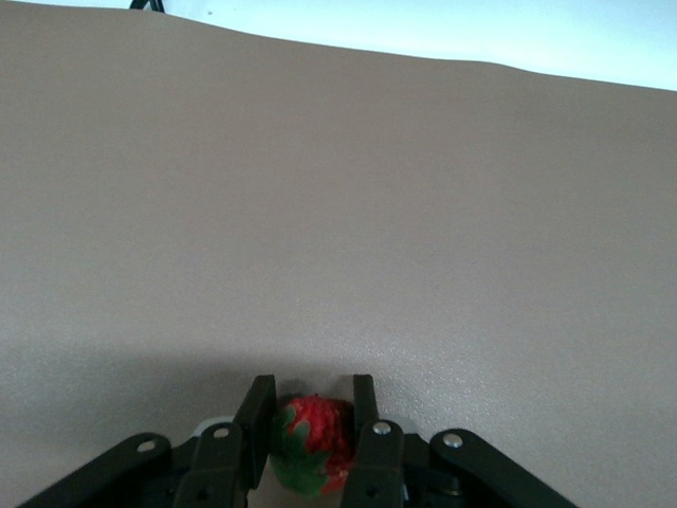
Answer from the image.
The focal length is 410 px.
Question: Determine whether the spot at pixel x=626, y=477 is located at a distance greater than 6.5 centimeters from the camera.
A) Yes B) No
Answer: A) Yes

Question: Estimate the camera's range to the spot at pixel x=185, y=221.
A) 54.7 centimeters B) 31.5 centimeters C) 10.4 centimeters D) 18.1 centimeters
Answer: D) 18.1 centimeters

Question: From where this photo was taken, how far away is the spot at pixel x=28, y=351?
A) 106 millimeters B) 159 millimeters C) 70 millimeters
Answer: B) 159 millimeters

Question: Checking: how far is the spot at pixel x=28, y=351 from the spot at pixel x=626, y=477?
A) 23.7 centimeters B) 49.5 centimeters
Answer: A) 23.7 centimeters

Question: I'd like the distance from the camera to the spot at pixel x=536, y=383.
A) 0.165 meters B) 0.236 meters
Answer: A) 0.165 meters

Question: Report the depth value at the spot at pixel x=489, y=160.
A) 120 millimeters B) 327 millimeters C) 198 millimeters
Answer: C) 198 millimeters

